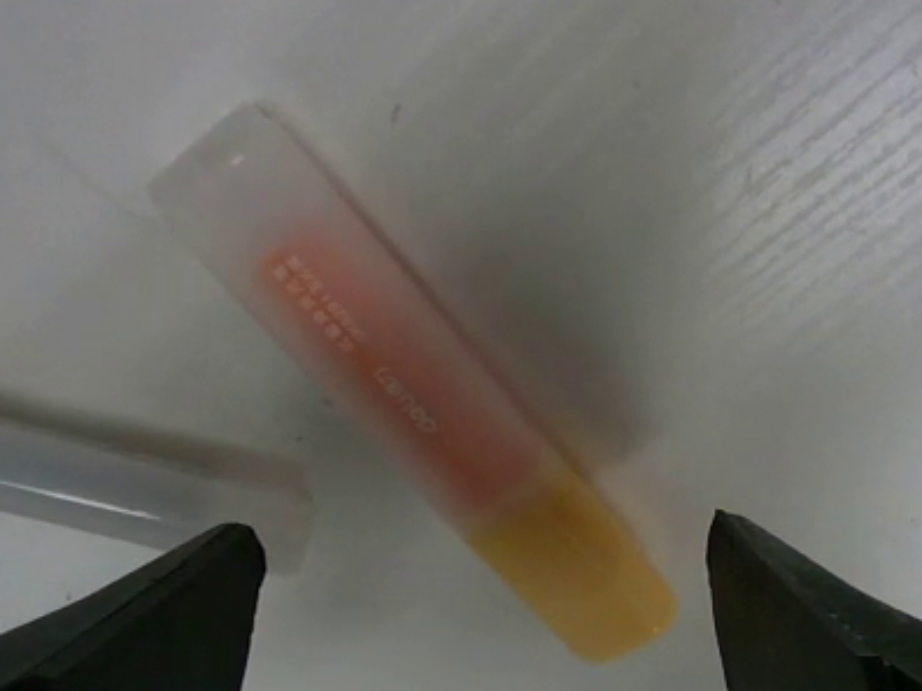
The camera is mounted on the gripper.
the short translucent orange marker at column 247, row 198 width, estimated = 2.1cm
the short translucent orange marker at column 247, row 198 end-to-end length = 11.8cm
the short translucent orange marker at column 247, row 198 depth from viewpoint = 13.9cm
